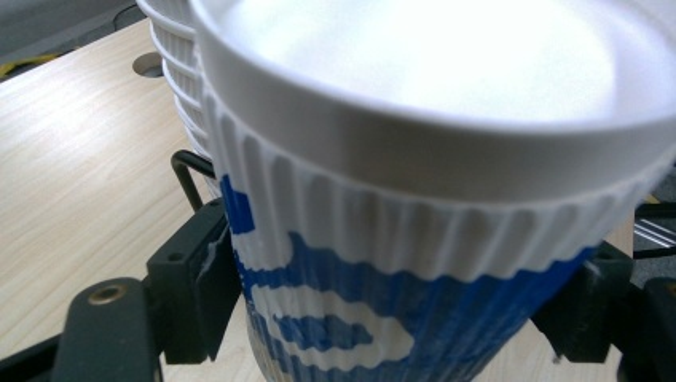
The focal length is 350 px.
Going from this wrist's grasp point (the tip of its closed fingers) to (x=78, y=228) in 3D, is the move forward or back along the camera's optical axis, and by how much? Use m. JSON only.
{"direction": "forward", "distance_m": 0.150}

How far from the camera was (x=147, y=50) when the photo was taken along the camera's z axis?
405 mm

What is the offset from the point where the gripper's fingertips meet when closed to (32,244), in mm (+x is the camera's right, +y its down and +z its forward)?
(-235, 32, 139)

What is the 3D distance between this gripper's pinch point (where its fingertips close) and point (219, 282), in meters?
0.053

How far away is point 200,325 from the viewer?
69 mm

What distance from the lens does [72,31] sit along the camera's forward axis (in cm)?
146.9

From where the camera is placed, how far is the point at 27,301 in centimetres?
23.0

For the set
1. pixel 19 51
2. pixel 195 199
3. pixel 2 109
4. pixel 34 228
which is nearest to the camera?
pixel 195 199

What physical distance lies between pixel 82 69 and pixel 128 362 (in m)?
0.436

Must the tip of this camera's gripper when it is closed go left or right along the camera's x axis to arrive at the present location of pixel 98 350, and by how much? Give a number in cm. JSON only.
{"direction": "left", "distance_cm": 4.5}

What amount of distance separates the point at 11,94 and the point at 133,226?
21.2 centimetres

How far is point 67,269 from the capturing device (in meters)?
0.245

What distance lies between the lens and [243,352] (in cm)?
22.6

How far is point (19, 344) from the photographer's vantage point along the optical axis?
215 millimetres

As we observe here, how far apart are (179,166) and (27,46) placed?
69.47 inches

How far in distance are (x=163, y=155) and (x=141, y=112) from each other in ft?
0.218

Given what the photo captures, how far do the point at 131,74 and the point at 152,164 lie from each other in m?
0.140

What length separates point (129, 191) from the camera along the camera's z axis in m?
0.288

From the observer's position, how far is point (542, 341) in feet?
0.828

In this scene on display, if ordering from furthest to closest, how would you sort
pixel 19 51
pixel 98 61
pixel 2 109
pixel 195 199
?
pixel 19 51
pixel 98 61
pixel 2 109
pixel 195 199

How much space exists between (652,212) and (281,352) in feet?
4.725

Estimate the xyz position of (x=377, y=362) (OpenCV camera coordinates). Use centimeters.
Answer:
(0.7, 3.2, 6.5)

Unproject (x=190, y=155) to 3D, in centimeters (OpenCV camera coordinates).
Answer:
(-6.6, -1.6, 15.3)

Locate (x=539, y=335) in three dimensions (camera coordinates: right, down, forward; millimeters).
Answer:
(149, 107, 255)

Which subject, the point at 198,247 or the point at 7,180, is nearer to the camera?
the point at 198,247

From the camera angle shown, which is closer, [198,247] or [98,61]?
[198,247]

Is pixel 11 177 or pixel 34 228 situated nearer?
pixel 34 228
